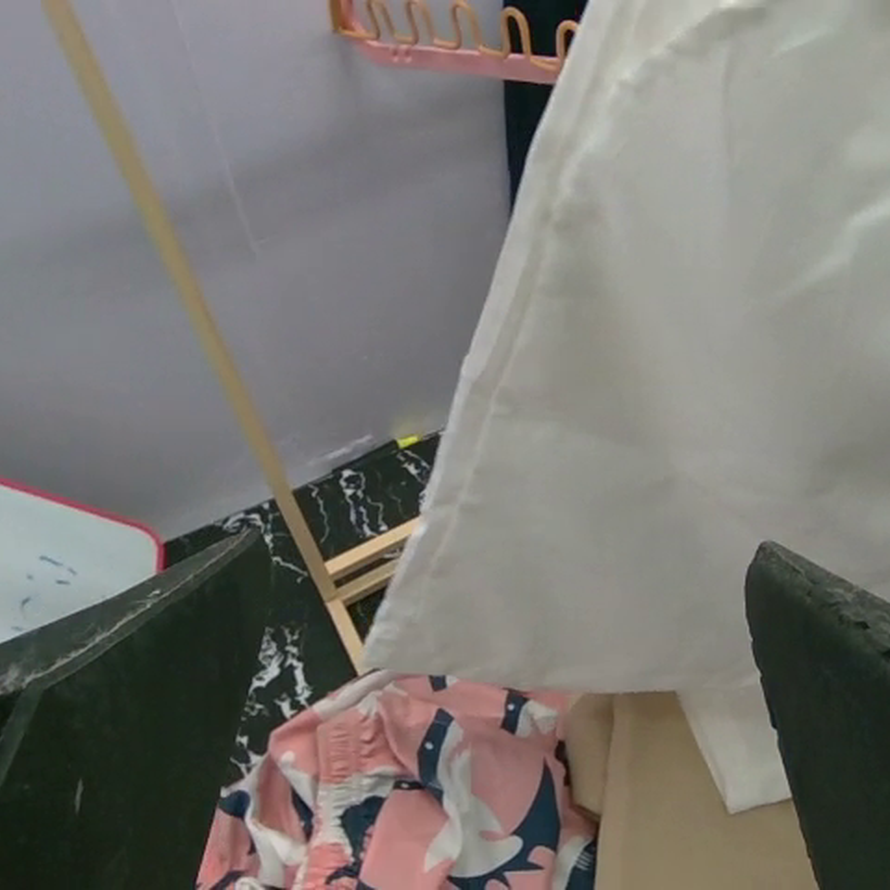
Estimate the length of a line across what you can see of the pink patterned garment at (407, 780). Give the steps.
Actual span ≈ 20.1 cm
Opposite edges: (243, 780), (564, 780)
Span in the image = 564 − 243 = 321 px
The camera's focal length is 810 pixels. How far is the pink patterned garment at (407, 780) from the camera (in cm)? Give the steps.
Depth = focal length × actual span ÷ span in the image = 810 × 20.1 ÷ 321 = 50.7 cm
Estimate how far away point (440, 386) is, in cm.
84.3
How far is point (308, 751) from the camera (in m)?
0.489
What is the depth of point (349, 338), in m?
0.774
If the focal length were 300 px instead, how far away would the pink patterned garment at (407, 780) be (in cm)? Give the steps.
Depth = focal length × actual span ÷ span in the image = 300 × 20.1 ÷ 321 = 18.8 cm
